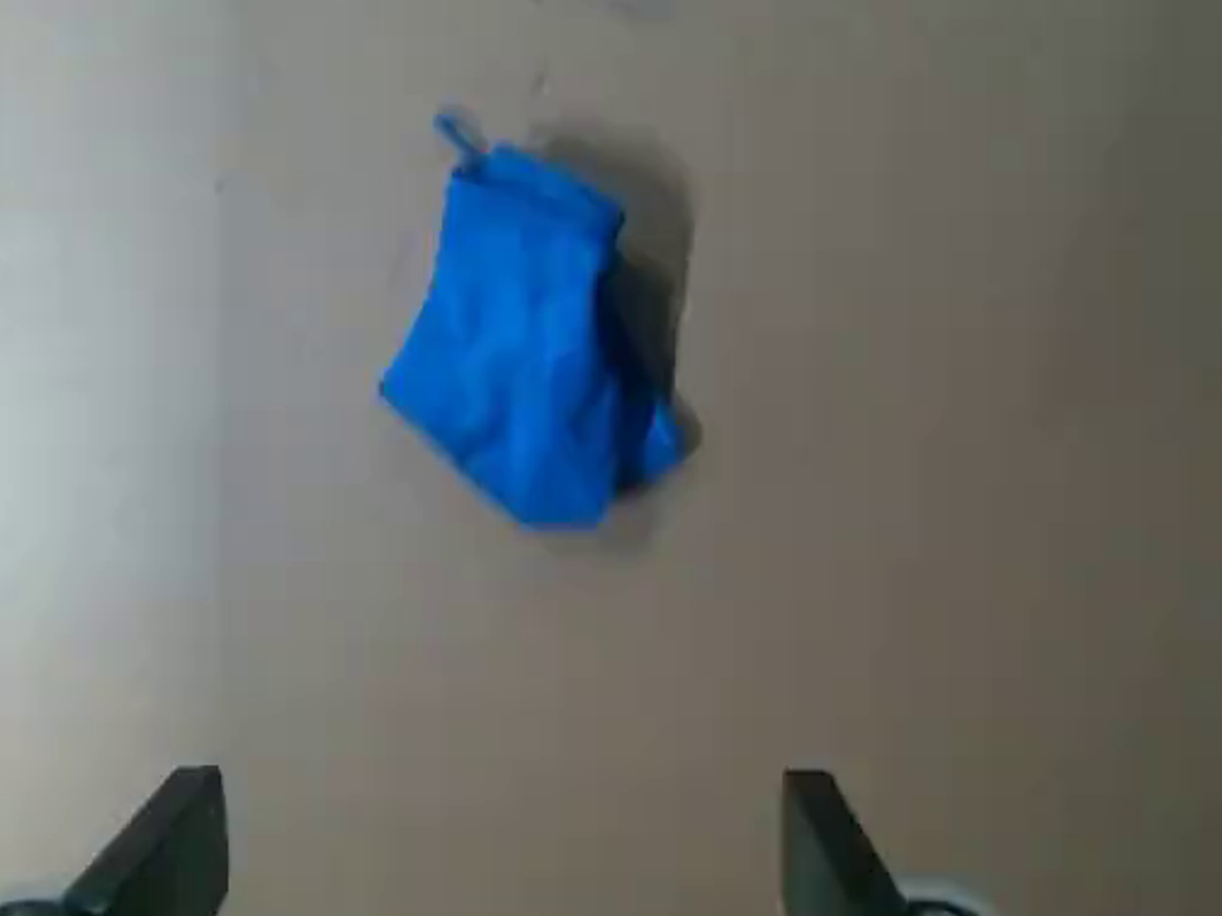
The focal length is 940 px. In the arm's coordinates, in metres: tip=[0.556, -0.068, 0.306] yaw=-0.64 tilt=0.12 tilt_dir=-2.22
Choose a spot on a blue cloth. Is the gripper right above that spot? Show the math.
Blue cloth: at (518, 372)
Spot straight below the gripper: (544, 435)
Offset right in the image: about -0.010 m
Offset up in the image: about 0.027 m
Image right, in the arm's axes = (cos(yaw), sin(yaw)) = (cos(-0.64), sin(-0.64)) = (0.802, -0.597)
Image up, in the arm's axes = (-sin(yaw), cos(yaw)) = (0.597, 0.802)
Move = offset right * image right + offset up * image up = -0.010 * (0.802, -0.597) + 0.027 * (0.597, 0.802) = (0.008, 0.028) m
New position = tip + move = (0.556, -0.068) + (0.008, 0.028) = (0.564, -0.040) m
Distance to move = sqrt(0.008^2 + 0.028^2) = 0.029 m
Lined up (within 0.02 m)? 0.029 >= 0.02, so no
